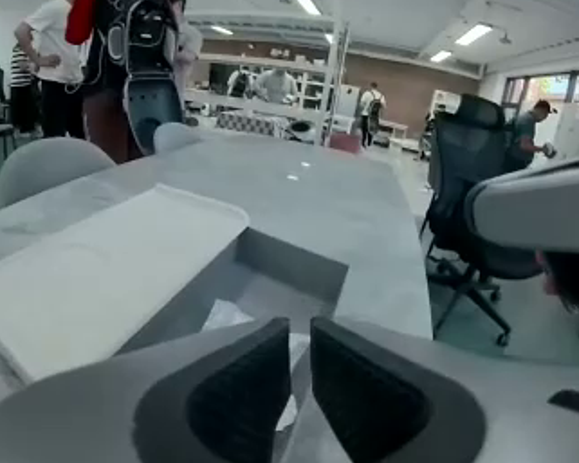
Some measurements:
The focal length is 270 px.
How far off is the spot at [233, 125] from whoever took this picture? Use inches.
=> About 130.0 inches
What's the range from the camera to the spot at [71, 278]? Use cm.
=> About 18.5 centimetres
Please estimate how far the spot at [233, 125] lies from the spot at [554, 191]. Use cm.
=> About 360.0 centimetres
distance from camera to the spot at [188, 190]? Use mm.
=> About 549 millimetres
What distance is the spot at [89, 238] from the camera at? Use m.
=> About 0.230 metres
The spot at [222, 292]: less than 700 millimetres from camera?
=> Yes
